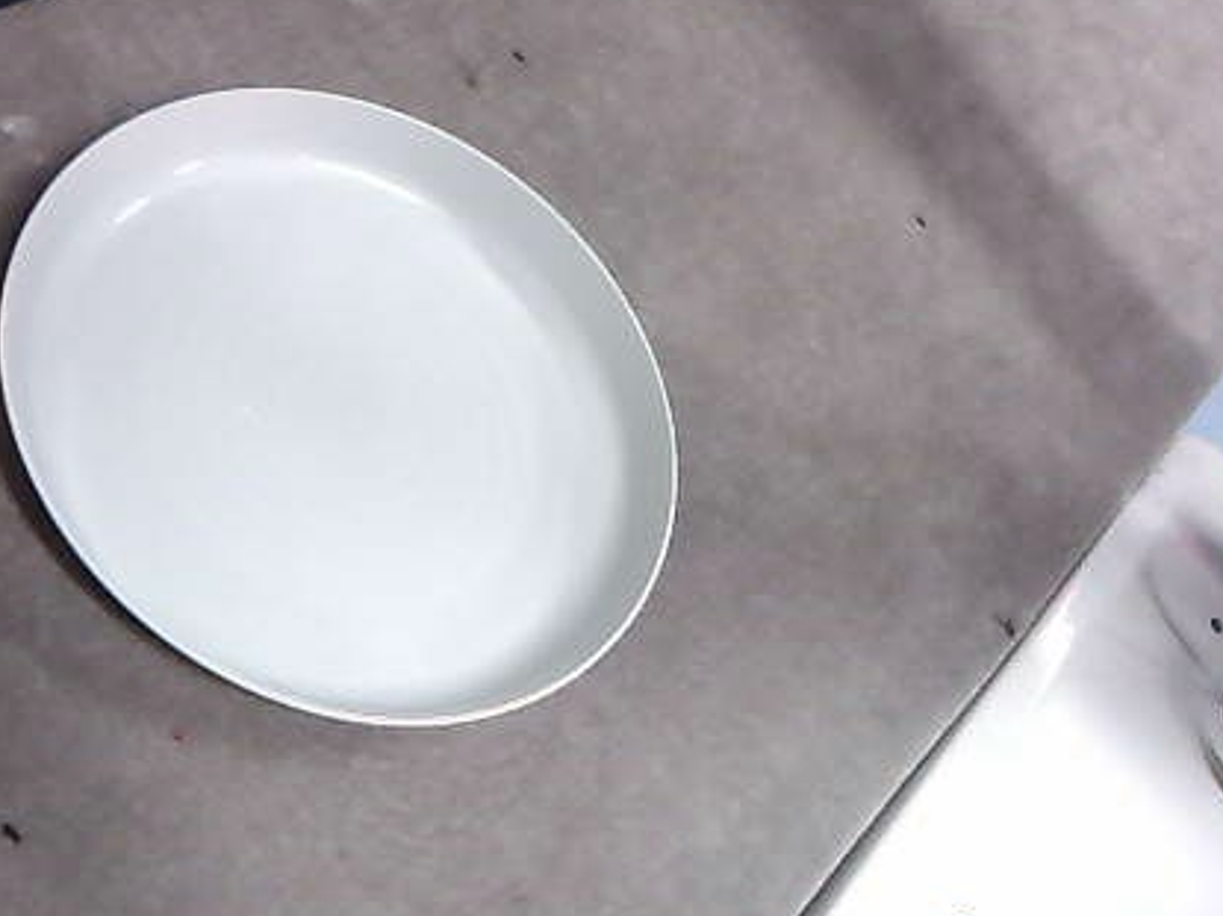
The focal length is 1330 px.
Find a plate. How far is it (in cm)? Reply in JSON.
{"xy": [334, 399], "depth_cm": 36.4}
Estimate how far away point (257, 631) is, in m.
0.33
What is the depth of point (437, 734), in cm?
34.8
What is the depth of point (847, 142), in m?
0.50
